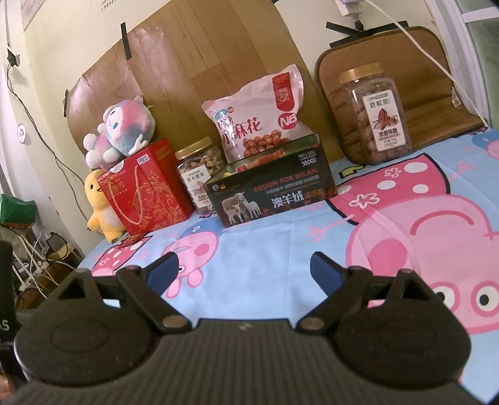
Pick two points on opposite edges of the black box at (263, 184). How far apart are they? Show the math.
Physical span ≈ 19.3 cm
Edges: (211, 202), (328, 163)
Apparent span = sqrt((328 - 211)^2 + (202 - 163)^2) = 123 px
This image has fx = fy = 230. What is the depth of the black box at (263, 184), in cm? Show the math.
Distance = focal length * physical span / apparent span = 230 * 19.3 / 123 = 36.1 cm
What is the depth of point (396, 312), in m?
0.050
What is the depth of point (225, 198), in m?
0.373
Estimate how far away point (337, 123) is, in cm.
47.2
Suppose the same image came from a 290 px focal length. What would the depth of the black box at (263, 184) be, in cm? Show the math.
Distance = focal length * physical span / apparent span = 290 * 19.3 / 123 = 45.5 cm
